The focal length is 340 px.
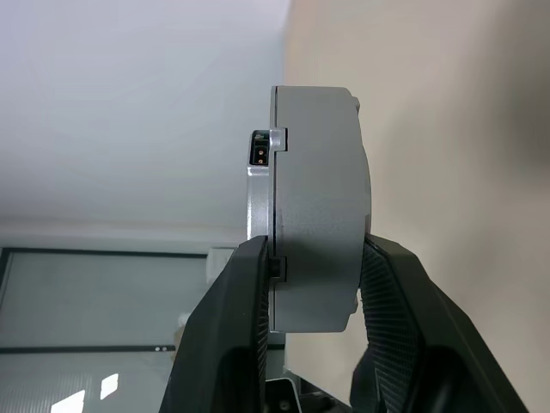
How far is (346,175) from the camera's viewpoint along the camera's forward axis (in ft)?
0.308

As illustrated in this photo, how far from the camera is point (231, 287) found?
0.229 ft

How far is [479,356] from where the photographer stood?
6.1 cm

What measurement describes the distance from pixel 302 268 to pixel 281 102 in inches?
2.05

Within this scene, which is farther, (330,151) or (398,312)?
(330,151)

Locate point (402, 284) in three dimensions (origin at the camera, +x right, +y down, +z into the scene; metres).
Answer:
(0.027, 0.016, 0.070)

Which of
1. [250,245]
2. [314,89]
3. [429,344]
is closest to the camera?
[429,344]

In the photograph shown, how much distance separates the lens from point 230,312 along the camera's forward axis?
0.211ft

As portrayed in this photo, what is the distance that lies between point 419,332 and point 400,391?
1.6 centimetres

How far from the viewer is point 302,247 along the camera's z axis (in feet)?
0.298

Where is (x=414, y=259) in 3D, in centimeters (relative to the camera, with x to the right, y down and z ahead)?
(3.2, 1.2, 7.6)

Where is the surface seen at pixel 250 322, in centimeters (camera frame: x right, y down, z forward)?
(-0.4, 2.1, 6.2)

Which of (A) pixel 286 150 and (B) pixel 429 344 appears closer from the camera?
(B) pixel 429 344

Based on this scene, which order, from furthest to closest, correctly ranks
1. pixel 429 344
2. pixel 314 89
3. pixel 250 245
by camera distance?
pixel 314 89
pixel 250 245
pixel 429 344

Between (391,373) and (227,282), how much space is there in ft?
0.132

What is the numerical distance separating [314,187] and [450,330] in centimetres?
4.6

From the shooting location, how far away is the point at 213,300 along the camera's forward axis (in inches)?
2.71

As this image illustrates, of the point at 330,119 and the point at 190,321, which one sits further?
the point at 330,119

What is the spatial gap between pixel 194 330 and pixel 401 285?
0.139 feet

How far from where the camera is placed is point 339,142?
0.099 meters

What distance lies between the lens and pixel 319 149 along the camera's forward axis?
3.83 inches

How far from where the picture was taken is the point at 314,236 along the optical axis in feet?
0.297
